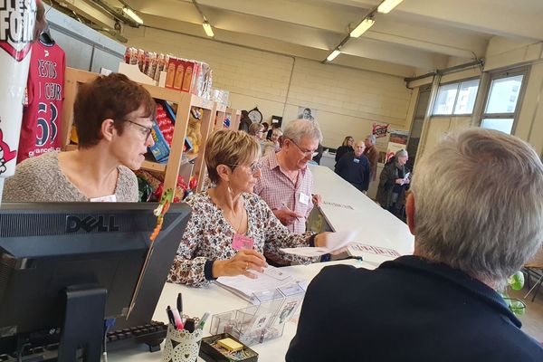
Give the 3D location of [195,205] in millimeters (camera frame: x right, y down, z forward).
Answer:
(-341, 111, 1964)

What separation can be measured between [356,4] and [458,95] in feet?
13.5

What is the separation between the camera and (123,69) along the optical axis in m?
2.95

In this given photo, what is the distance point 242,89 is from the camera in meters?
13.0

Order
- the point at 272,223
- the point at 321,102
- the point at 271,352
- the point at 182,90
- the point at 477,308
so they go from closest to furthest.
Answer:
the point at 477,308
the point at 271,352
the point at 272,223
the point at 182,90
the point at 321,102

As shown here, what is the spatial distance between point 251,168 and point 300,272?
61cm

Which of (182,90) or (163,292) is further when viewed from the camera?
(182,90)

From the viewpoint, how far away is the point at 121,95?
1.83 m

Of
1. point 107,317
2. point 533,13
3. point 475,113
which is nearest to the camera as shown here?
point 107,317

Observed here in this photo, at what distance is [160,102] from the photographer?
9.45 ft

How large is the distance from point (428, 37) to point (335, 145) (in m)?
4.80

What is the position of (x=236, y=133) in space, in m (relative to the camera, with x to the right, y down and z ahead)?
(-0.17, -0.23, 2.15)

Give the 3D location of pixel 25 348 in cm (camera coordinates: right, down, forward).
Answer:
(-56, 38, 101)

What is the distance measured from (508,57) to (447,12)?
1.88m

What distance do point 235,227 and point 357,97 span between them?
37.7 feet

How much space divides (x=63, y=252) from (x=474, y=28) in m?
7.64

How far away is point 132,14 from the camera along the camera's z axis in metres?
10.6

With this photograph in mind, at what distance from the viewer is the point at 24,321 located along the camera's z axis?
2.92ft

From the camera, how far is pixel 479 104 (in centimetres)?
885

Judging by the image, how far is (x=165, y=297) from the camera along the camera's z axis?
1.69 meters

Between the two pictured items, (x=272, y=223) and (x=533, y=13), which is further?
(x=533, y=13)

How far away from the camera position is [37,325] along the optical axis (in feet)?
2.97

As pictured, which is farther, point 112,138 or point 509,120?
point 509,120
